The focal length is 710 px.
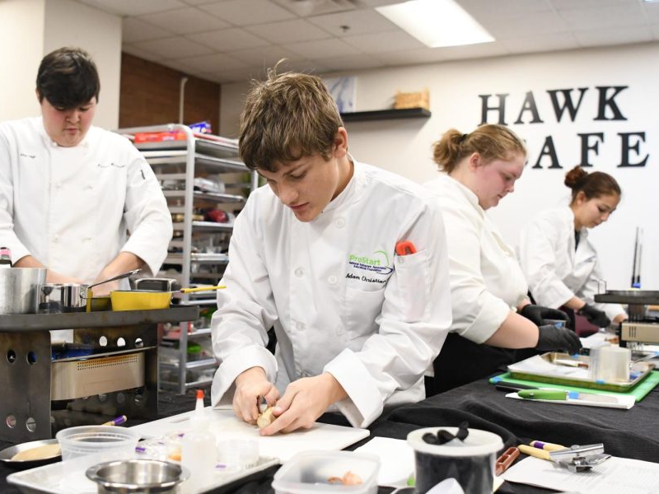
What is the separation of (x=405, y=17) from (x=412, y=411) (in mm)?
4744

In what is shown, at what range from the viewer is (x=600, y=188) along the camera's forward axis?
14.6 ft

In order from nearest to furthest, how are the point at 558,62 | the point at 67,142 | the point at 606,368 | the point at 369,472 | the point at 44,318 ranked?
1. the point at 369,472
2. the point at 44,318
3. the point at 606,368
4. the point at 67,142
5. the point at 558,62

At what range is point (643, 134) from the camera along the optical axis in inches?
242

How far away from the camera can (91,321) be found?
4.55 feet

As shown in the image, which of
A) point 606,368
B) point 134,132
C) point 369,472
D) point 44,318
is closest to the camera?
point 369,472

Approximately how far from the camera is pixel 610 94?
6.24 m

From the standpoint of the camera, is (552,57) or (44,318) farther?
(552,57)

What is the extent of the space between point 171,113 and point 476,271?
5699mm

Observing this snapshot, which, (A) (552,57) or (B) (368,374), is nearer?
(B) (368,374)

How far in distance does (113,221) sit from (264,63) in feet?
15.4

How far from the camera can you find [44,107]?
240cm

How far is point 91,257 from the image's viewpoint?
2532 mm

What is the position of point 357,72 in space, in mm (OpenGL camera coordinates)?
(286, 1816, -7328)

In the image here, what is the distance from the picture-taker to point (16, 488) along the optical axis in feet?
3.44

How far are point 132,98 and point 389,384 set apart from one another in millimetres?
5944

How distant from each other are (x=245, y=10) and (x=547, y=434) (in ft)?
15.4

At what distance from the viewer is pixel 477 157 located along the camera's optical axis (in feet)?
8.44

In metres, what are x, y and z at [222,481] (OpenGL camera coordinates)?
(-0.16, -0.35, -1.05)

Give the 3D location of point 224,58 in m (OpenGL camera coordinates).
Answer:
(-1.04, 1.86, -6.96)

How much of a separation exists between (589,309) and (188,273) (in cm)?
246

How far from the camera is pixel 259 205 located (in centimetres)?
180

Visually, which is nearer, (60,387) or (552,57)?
(60,387)
